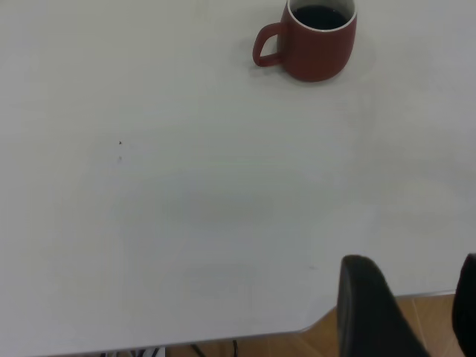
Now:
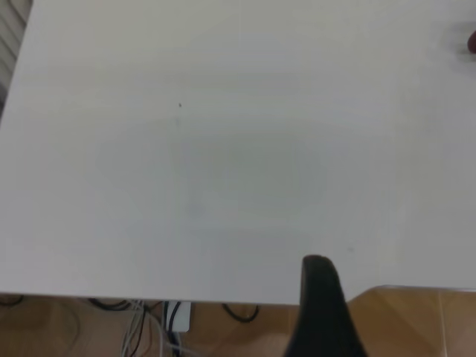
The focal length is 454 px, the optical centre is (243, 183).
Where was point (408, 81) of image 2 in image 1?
[344, 95]
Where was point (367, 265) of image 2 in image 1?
[328, 280]
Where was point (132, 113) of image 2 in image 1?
[69, 155]
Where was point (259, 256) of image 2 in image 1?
[216, 286]
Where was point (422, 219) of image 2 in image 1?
[375, 227]
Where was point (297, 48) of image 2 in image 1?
[233, 75]
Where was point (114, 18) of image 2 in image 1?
[43, 64]
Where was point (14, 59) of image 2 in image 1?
out of view
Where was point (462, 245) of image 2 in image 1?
[418, 248]
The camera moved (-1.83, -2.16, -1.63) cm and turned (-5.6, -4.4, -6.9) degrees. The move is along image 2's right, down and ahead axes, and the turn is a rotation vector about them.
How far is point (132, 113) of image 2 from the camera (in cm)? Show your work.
Same point in image 1: (69, 155)
Lens distortion: small
Corrected for the turn = (69, 155) rotated by (5.6, 4.4, 6.9) degrees = (113, 93)
Shift in y = 93 - 113 = -20 px
Pixels from centre = 93 - 183 = -90 px
Depth = (focal length * move down - pixels from centre * move ahead) / shift = (454 * (-2.16) - (-90) * (-1.63)) / (-20) = (-980.64 - 146.7) / (-20) = -1127.34 / (-20) = 56.4 cm
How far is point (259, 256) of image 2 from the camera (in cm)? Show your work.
Same point in image 1: (216, 286)
Lens distortion: small
Corrected for the turn = (216, 286) rotated by (5.6, 4.4, 6.9) degrees = (242, 238)
Shift in y = 238 - 256 = -18 px
Pixels from centre = 238 - 183 = 55 px
Depth = (focal length * move down - pixels from centre * move ahead) / shift = (454 * (-2.16) - 55 * (-1.63)) / (-18) = (-980.64 - (-89.65)) / (-18) = -890.99 / (-18) = 49.5 cm
